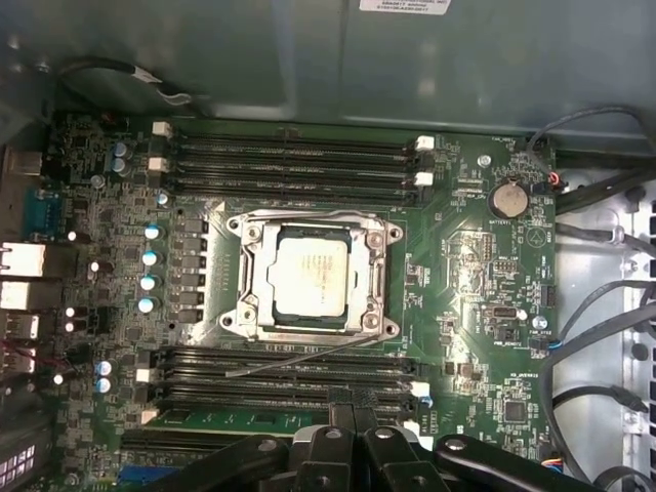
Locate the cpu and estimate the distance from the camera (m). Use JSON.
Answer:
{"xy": [313, 269], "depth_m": 0.231}

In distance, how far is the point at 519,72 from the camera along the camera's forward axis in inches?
7.01

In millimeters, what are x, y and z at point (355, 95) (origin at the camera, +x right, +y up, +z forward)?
(14, 81, 210)

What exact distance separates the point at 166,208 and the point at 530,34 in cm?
20.2

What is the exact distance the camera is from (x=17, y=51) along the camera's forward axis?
0.178 metres

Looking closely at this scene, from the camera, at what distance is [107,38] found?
17.2 cm

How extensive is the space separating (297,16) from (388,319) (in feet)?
0.531

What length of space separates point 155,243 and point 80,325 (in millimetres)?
62

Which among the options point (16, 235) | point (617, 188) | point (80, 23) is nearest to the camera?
point (80, 23)

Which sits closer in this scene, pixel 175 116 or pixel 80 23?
pixel 80 23

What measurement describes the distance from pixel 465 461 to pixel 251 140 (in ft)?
0.659

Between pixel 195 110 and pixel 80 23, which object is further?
pixel 195 110

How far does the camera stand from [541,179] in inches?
9.64

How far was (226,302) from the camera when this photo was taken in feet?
0.777

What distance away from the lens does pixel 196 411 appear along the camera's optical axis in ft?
0.739

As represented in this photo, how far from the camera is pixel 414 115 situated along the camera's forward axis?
0.759ft

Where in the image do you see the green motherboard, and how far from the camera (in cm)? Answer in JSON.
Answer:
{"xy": [461, 267], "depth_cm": 24.1}

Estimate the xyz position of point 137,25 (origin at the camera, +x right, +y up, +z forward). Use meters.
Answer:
(-0.077, 0.092, 0.163)

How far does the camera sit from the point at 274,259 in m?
0.232
